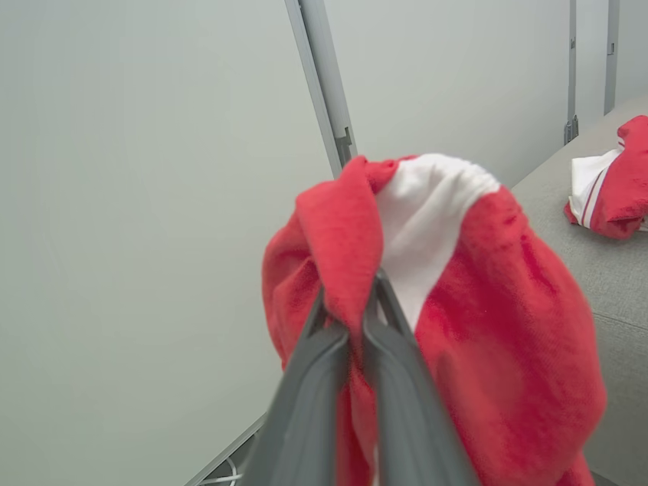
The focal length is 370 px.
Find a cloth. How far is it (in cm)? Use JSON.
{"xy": [642, 192], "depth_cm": 39.5}
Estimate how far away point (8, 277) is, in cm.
41.3
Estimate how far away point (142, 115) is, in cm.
47.6
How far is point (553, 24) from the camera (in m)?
1.182
